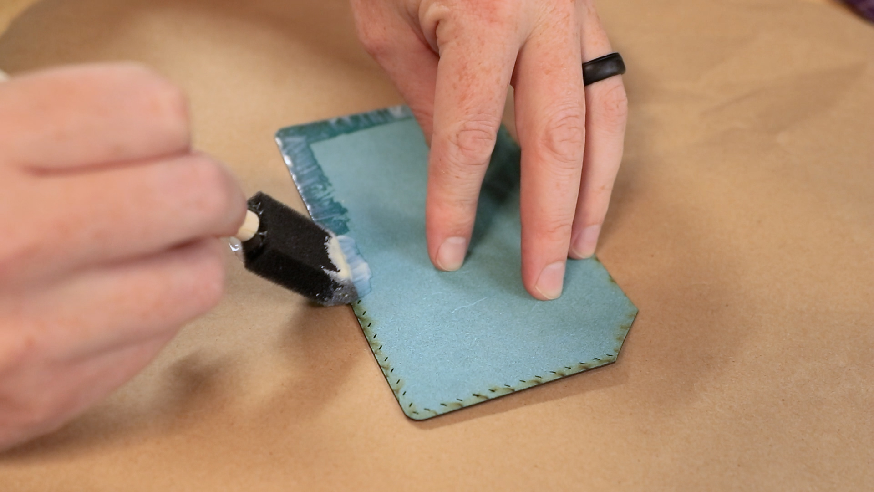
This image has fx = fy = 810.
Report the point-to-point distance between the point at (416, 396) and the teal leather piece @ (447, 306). 3.0 centimetres
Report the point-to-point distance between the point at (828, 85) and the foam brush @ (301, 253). 21.8 centimetres
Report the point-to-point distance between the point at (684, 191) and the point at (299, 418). 14.6 centimetres
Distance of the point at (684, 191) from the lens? 26.7 centimetres
